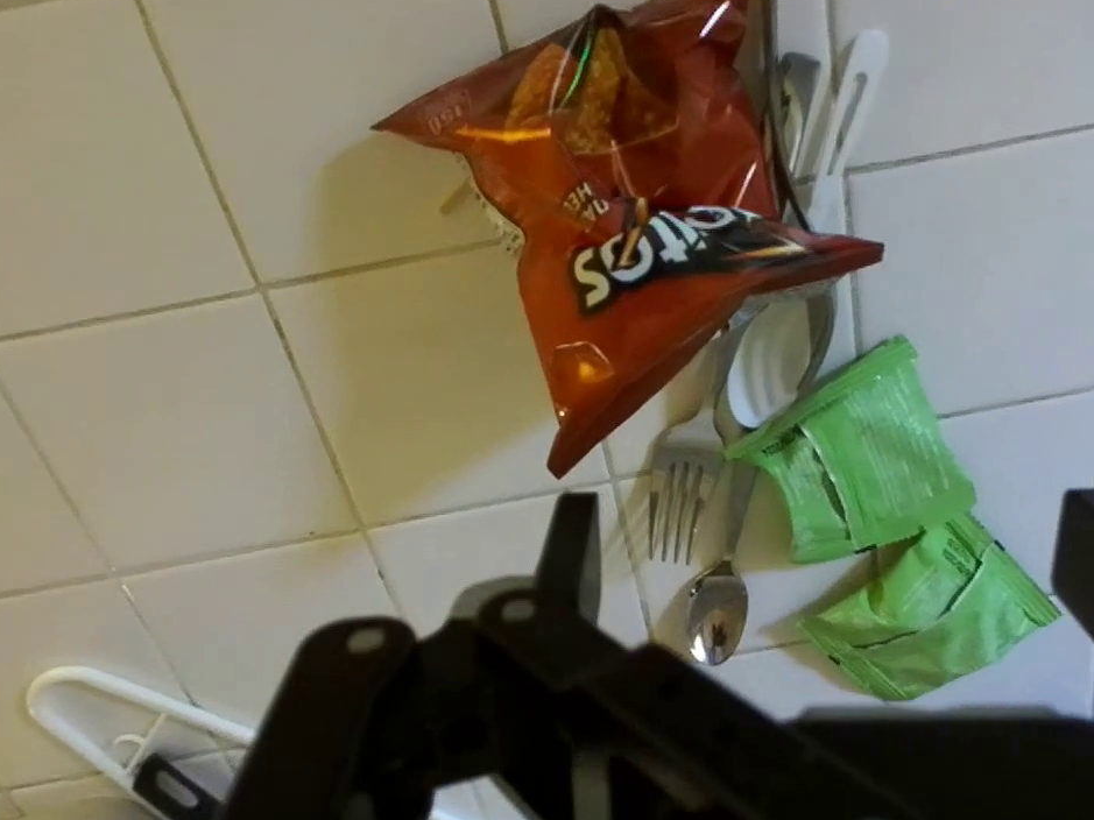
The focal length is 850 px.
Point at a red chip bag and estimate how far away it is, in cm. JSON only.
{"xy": [600, 124], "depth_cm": 25.8}
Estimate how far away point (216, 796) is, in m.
0.45
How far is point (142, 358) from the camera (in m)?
0.33
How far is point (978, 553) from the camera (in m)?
0.39
